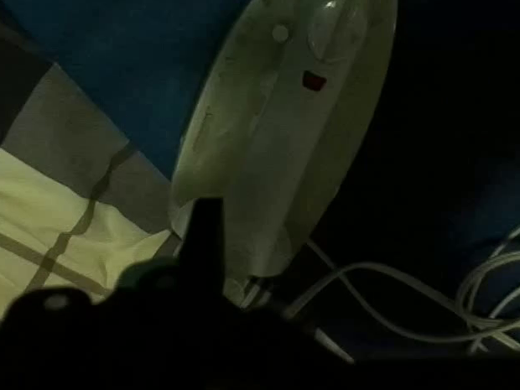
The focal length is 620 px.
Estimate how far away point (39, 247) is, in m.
0.457
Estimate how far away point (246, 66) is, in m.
0.417
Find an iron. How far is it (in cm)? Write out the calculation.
Location: (282, 104)
Endpoints: (216, 54), (367, 129)
Apparent span = √((367 − 216)² + (129 − 54)²) = 169 px
Actual span ≈ 11.6 cm
Distance from the camera = focal length × actual span / apparent span = 620 × 11.6 / 169 = 42.6 cm
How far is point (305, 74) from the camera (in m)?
0.404
